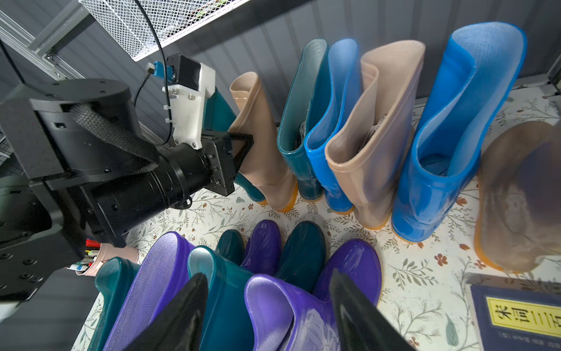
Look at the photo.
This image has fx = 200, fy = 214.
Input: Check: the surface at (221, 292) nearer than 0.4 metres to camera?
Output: Yes
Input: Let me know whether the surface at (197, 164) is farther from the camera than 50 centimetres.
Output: No
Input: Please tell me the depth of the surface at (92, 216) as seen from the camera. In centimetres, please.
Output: ~16.6 centimetres
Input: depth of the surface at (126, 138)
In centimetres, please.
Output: ~14.5 centimetres
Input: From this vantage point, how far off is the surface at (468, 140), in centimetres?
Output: ~14.7 centimetres
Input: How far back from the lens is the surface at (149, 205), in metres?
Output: ~0.183 metres
